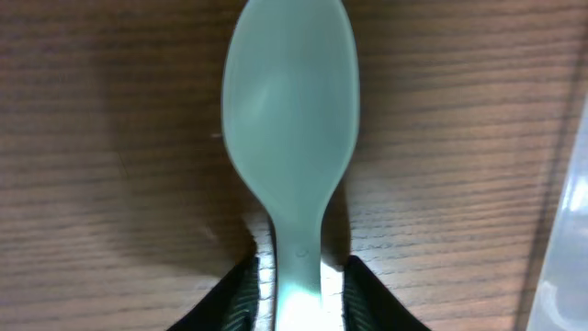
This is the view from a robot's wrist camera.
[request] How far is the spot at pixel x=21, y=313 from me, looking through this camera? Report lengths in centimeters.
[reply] 9.1 centimeters
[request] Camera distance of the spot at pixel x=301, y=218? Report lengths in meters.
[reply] 0.084 meters
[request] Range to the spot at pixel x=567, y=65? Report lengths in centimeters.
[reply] 8.3 centimeters
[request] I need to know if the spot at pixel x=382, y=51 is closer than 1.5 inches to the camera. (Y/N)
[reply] N
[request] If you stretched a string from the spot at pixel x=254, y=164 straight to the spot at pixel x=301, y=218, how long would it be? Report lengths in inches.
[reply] 0.8 inches
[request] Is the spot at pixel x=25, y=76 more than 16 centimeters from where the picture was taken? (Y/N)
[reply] N
